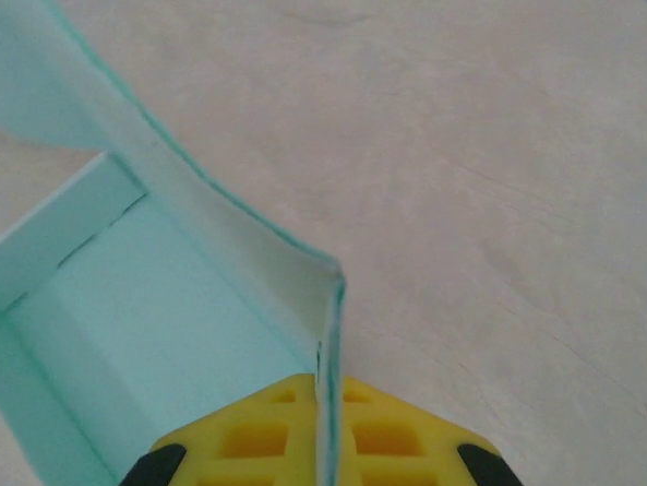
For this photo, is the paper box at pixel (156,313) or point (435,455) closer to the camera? point (435,455)
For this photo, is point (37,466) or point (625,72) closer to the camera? point (37,466)
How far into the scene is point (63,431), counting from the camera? 20.2 cm
